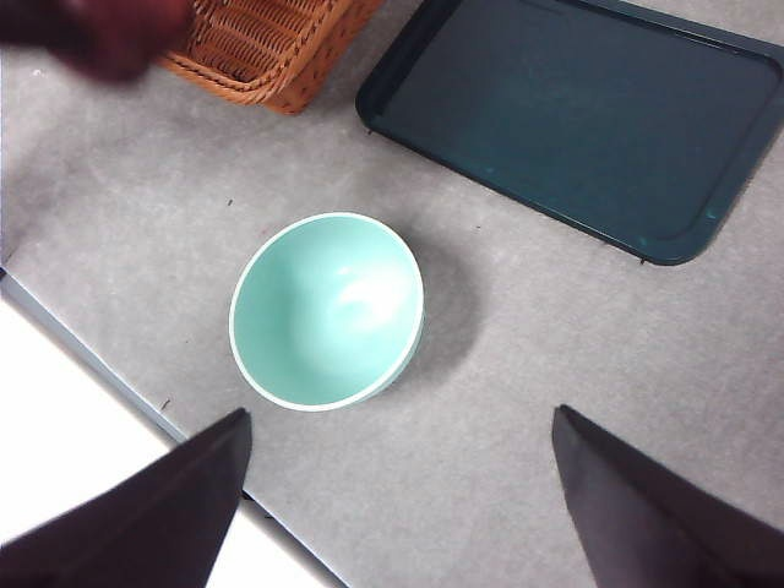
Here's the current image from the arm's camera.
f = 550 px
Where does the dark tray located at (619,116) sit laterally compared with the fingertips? 14.2 centimeters right.
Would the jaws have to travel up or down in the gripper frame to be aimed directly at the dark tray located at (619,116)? Up.
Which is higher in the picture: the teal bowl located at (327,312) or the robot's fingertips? The teal bowl located at (327,312).
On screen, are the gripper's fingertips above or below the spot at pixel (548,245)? Below.
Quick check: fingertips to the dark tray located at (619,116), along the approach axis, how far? 27.7 centimeters.
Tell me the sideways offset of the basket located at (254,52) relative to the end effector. 12.3 centimeters left.
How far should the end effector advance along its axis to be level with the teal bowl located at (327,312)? 23.9 centimeters.
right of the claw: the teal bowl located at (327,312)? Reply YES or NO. NO.
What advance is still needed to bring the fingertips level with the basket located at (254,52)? 40.2 centimeters.
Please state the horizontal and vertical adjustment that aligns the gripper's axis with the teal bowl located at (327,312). 5.1 centimeters left / 7.6 centimeters down.
